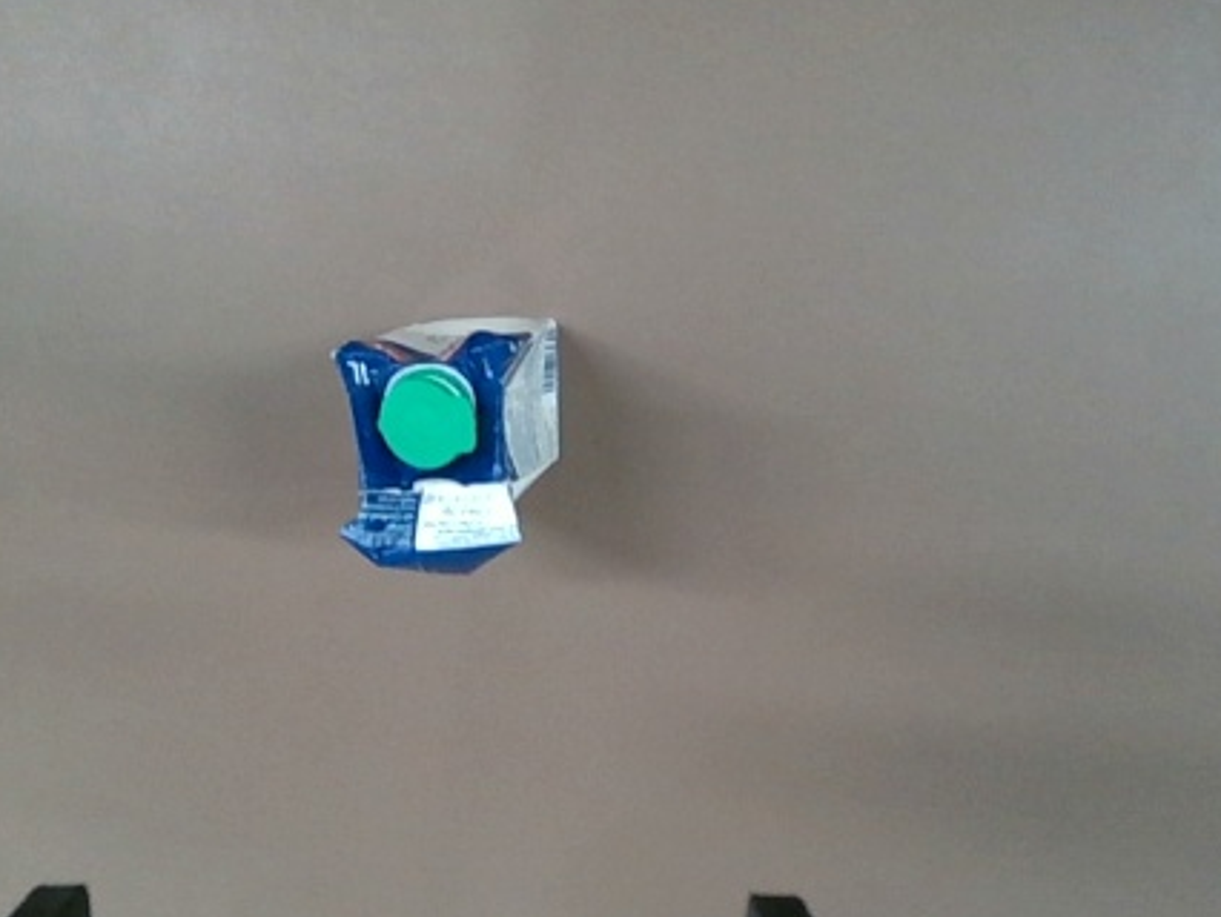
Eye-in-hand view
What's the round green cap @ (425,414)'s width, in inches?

1.3 inches

